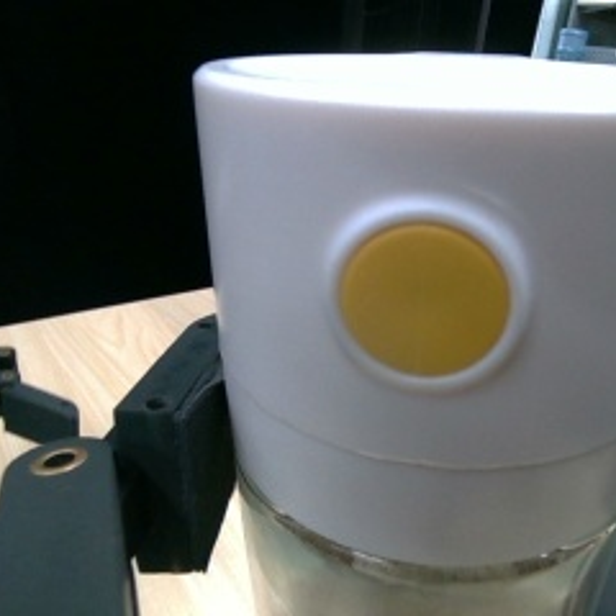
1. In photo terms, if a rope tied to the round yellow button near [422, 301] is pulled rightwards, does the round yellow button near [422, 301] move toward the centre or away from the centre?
away from the centre
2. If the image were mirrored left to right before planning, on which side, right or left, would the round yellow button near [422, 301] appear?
left
